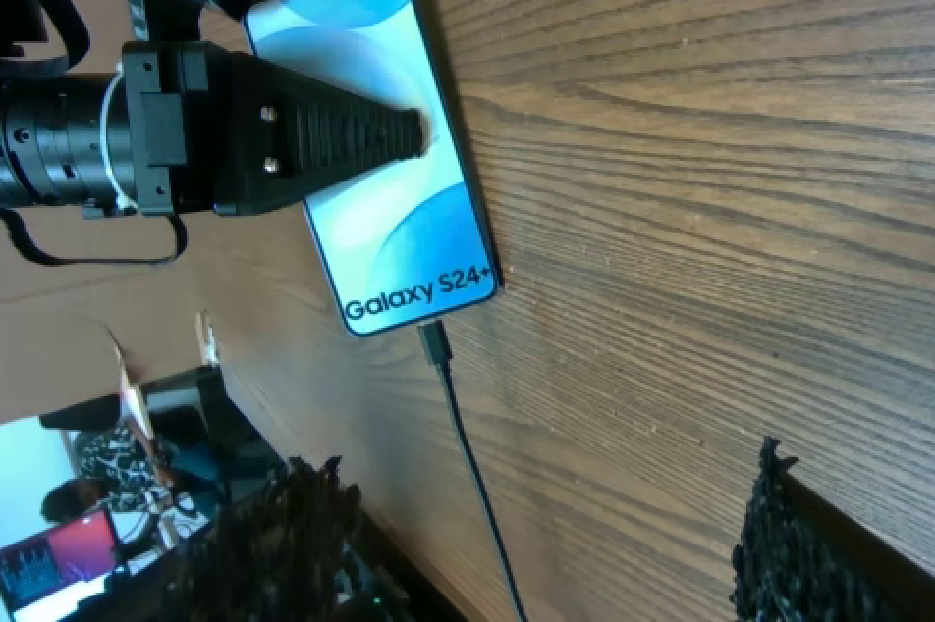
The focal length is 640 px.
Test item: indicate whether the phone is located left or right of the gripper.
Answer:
left
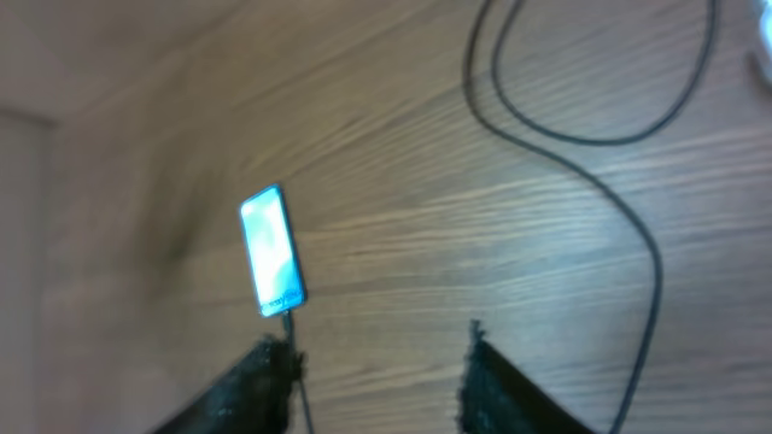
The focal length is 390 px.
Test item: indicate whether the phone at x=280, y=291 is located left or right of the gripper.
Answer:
left
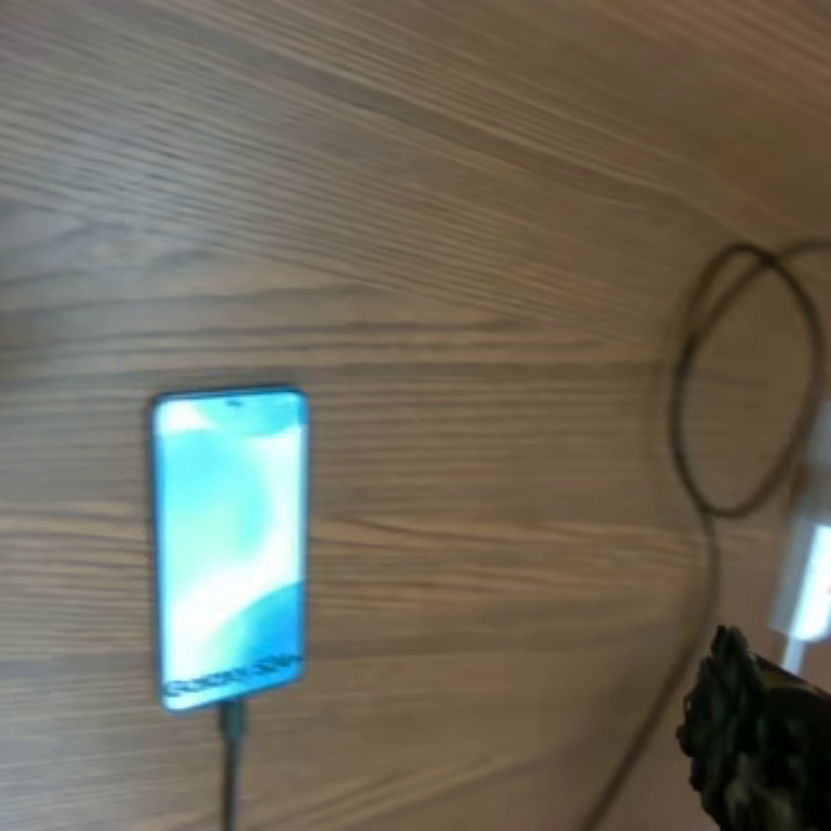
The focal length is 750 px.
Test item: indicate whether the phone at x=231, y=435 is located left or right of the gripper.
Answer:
left
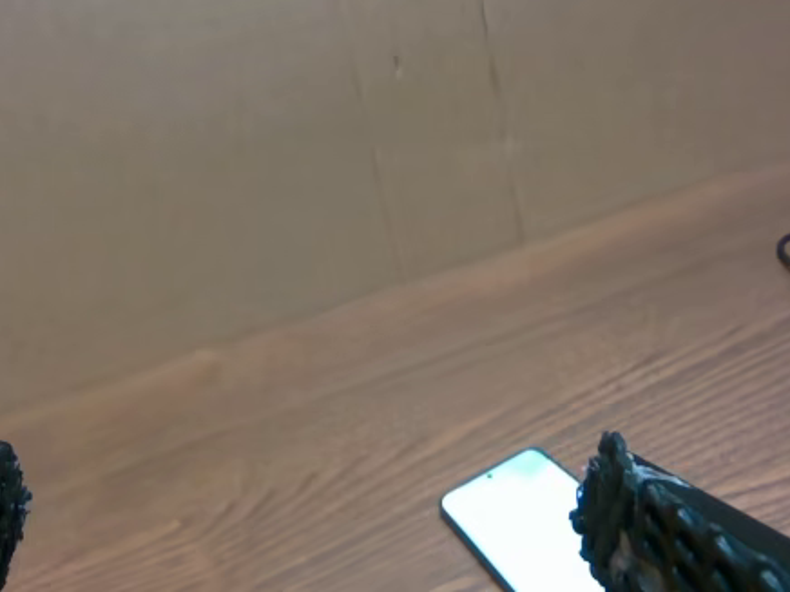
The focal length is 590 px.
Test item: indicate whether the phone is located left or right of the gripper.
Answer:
right
